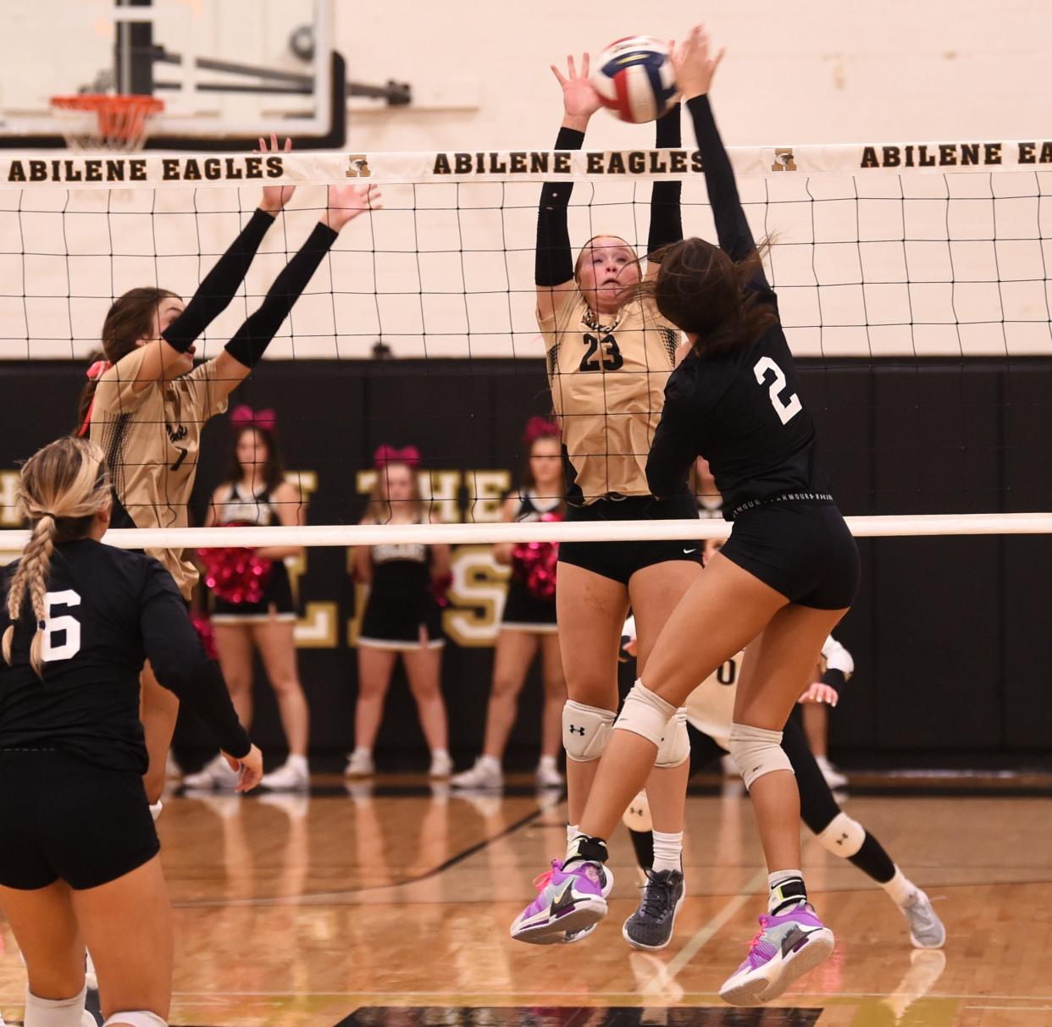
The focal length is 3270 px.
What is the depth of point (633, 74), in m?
10.227
